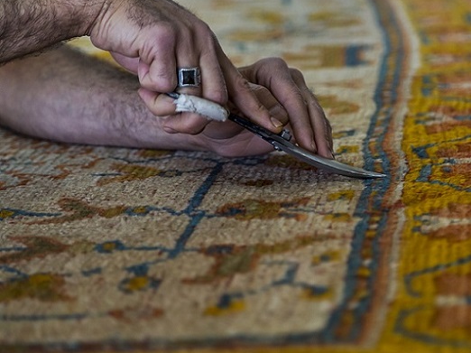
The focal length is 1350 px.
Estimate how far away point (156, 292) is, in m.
0.96
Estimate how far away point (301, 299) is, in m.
0.94
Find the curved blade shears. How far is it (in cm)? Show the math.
Position in the image: (286, 143)
Edges: (170, 92), (383, 177)
Span in the image = sqrt((383 - 170)^2 + (177 - 92)^2) = 229 px
True span: about 19.5 cm
Distance from the camera = focal length * true span / span in the image = 1350 * 19.5 / 229 = 115.0 cm
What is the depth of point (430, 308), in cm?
92.2
